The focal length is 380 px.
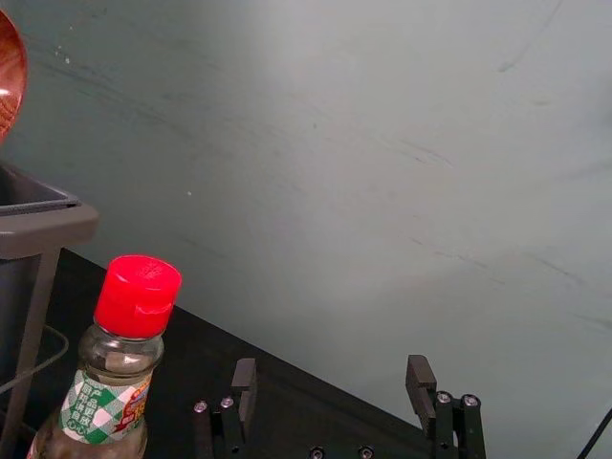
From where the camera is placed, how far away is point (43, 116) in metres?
0.758

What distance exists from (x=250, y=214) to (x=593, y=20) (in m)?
0.622

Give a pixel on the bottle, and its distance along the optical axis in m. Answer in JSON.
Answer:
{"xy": [115, 374], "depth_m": 0.155}

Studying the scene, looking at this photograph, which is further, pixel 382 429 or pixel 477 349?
pixel 477 349

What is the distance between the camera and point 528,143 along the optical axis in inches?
23.72

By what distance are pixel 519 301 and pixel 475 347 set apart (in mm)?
113

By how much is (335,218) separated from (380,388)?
0.344 metres

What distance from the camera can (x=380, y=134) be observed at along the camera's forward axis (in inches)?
25.22

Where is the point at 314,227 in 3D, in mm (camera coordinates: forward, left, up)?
(692, -16, 6)

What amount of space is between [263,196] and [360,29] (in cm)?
32.7

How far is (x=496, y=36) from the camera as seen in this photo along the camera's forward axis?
1.909 ft

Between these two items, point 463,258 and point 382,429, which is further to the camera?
point 463,258

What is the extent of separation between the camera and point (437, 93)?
612mm

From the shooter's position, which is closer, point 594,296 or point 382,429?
point 382,429

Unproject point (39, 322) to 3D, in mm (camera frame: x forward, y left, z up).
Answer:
(171, 122, -42)

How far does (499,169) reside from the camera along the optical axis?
0.617m

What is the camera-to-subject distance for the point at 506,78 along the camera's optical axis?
59.1 centimetres

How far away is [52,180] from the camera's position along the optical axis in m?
0.780
